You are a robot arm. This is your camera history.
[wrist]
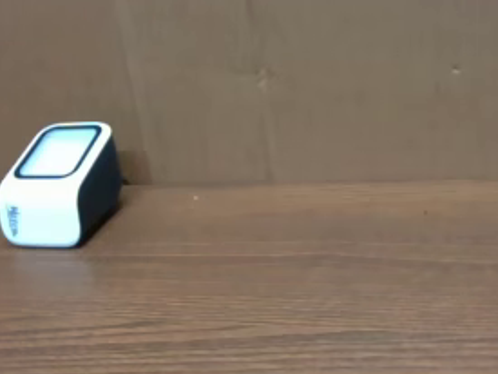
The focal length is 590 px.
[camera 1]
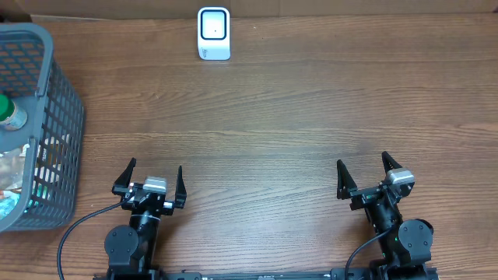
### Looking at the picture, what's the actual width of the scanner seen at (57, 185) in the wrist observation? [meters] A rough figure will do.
0.12 metres

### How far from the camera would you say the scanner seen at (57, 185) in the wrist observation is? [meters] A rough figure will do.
0.55 metres

